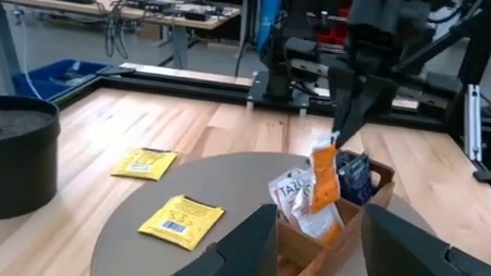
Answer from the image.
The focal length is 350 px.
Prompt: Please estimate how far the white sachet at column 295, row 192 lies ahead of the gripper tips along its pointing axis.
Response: Approx. 0.224 meters

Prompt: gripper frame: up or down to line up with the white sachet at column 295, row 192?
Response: Down

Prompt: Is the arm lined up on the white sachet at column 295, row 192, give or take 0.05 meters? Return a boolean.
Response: False

